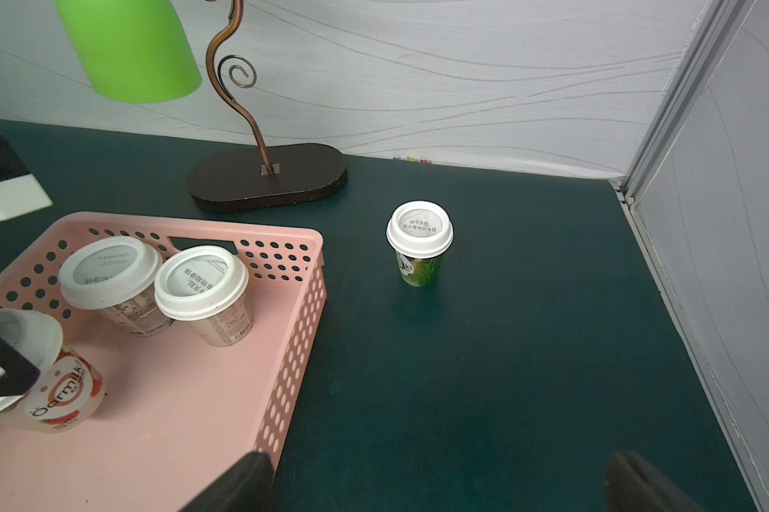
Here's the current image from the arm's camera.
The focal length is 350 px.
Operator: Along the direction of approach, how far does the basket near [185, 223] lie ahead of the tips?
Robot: Something like 0.263 m.
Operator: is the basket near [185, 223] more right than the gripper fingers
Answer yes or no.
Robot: no
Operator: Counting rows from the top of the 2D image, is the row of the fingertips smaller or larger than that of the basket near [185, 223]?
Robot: The row number is larger for the fingertips.
